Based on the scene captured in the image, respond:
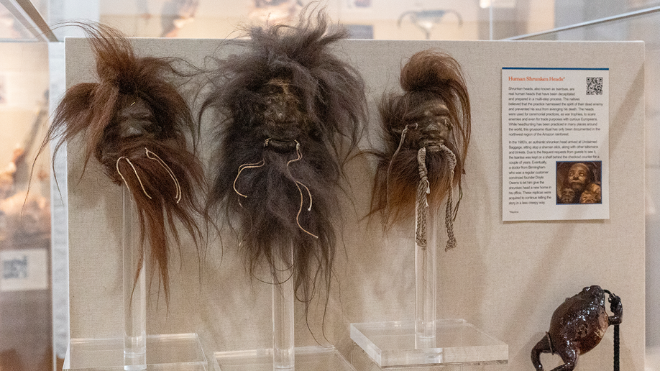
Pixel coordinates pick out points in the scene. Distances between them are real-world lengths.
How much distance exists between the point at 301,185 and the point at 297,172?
0.08ft

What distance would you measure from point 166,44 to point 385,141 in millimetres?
509

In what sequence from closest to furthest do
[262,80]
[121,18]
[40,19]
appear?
[262,80]
[40,19]
[121,18]

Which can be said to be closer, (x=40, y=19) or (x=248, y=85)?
(x=248, y=85)

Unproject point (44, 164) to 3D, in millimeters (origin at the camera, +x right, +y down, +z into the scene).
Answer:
(-699, -52, 1407)

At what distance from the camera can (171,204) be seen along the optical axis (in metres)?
1.09

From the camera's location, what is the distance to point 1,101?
1.06 m

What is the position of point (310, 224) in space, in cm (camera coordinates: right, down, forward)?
(-4, 7, 108)

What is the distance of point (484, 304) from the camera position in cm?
134

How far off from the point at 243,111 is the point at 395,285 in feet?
1.74

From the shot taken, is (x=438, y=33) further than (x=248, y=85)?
Yes

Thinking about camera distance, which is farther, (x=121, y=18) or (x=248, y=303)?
(x=121, y=18)

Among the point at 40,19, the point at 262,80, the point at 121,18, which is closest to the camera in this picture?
the point at 262,80

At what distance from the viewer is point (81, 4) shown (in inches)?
87.8

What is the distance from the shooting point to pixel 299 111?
1.07 meters

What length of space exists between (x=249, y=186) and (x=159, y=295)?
1.19 feet

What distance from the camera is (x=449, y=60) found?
120 centimetres

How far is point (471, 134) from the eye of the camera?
1.31 m

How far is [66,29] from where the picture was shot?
7.18 feet

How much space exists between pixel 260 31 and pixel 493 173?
62 centimetres

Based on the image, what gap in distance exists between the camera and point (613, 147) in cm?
137

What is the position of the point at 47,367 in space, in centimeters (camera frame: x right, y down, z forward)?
(-71, 45, 144)

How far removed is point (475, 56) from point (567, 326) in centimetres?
63
